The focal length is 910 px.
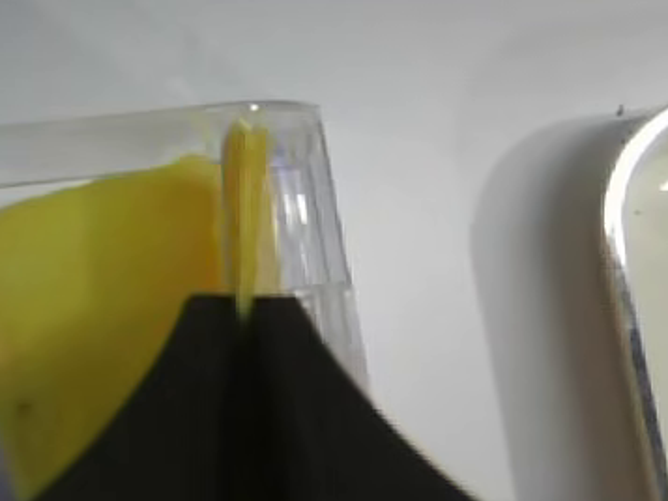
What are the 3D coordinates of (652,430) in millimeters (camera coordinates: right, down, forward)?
(67, 38, 210)

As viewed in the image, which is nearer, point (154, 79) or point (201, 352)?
point (201, 352)

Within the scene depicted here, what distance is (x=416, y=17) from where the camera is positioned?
215 millimetres

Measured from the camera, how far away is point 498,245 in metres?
0.22

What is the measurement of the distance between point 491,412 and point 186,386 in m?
0.14

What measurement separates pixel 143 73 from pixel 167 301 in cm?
8.8

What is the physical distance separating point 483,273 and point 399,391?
0.03 m

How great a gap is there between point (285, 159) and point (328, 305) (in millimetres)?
34

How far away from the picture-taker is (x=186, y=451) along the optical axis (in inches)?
3.21

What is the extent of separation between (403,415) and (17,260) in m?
0.11

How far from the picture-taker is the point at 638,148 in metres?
0.20

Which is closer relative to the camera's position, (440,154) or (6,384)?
(6,384)

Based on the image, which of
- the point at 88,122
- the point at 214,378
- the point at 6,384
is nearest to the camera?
the point at 214,378

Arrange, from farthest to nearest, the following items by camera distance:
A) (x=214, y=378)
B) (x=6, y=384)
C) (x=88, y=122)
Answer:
(x=88, y=122), (x=6, y=384), (x=214, y=378)

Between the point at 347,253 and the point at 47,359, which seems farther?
the point at 347,253

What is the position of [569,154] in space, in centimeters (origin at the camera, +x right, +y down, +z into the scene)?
(5.4, -2.3, 21.9)

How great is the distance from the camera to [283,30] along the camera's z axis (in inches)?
8.32

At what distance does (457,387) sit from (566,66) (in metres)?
0.08

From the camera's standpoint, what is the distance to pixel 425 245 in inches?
8.46

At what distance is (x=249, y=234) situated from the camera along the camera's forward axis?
12.5 cm

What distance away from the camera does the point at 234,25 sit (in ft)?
0.69

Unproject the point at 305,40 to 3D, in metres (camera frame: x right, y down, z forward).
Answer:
(-0.006, -0.049, 0.212)

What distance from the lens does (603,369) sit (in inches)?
8.65
